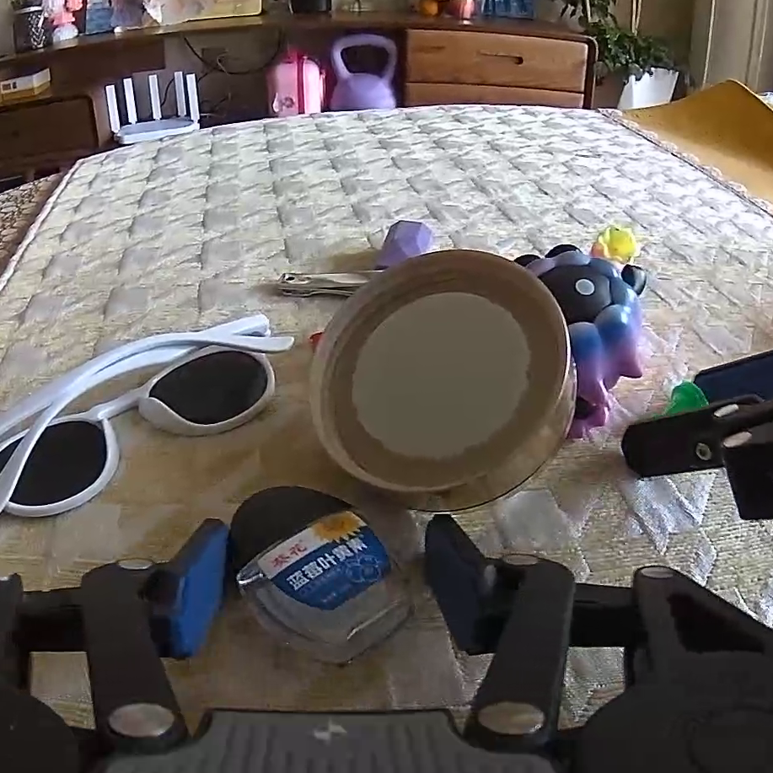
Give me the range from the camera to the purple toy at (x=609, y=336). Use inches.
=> Approximately 7.2 in.
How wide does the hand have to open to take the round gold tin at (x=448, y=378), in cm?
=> 7.5 cm
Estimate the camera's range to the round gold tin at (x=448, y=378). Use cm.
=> Estimated at 17.4 cm.
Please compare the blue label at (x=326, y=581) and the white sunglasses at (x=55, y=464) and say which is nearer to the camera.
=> The blue label is in front.
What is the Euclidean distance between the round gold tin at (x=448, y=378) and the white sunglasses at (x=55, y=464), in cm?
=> ~12.4 cm
